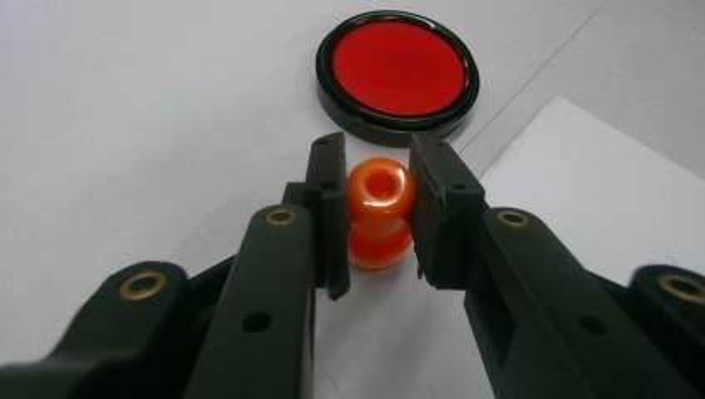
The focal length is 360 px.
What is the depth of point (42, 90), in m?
0.14
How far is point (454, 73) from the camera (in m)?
0.15
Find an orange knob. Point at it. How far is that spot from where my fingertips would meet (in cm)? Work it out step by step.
Where the fingertips would meet: at (368, 184), depth ≈ 10.8 cm
Orange knob: at (379, 180), depth ≈ 10.0 cm
Ahead = object depth − fingertip depth = 10.0 − 10.8 = -0.8 cm
Right of the fingertips ≈ 0.3 cm
Down from the fingertips ≈ -0.1 cm
Straight-line distance = √(ahead² + right² + down²) = √((-0.8)² + 0.3² + (-0.1)²) = 0.9 cm
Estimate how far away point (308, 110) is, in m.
0.15
